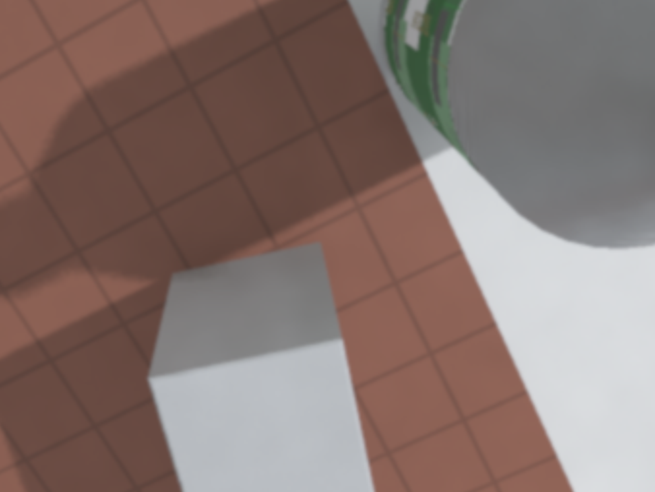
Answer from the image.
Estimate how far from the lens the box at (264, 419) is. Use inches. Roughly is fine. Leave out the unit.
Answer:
10
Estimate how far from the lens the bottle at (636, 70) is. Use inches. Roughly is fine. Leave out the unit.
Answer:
6
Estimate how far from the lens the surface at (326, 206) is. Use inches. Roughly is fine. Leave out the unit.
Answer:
13
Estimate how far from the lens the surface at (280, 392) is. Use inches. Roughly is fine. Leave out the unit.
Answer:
10
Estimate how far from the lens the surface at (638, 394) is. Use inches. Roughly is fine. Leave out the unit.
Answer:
14
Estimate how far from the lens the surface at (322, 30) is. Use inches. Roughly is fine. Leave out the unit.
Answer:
12
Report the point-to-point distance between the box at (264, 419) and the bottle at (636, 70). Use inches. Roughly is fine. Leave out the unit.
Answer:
6
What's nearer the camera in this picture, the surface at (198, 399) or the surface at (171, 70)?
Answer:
surface at (198, 399)
